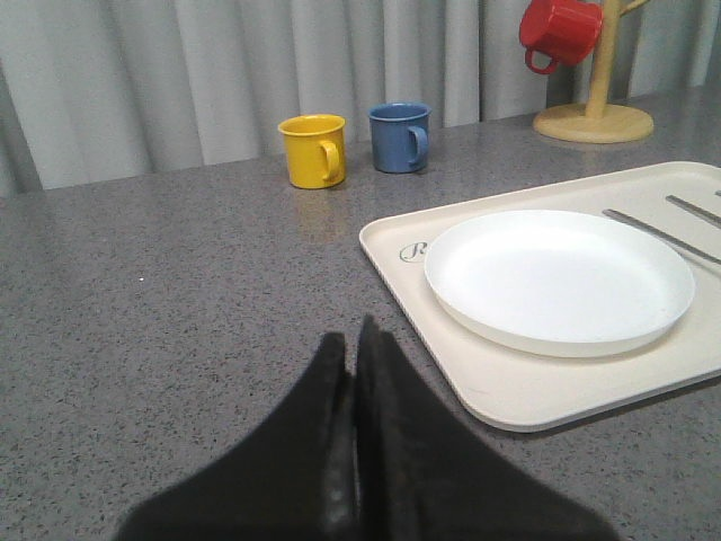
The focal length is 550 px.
From the lens, the surface at (470, 141) is about 0.752 m away.
Ranking the surface at (480, 479) and the surface at (634, 274) by depth, the farther comes out as the surface at (634, 274).
The camera's distance to the surface at (6, 238) comes out to 0.576 m.
In camera coordinates, the surface at (615, 464) has a depth of 0.277 m.
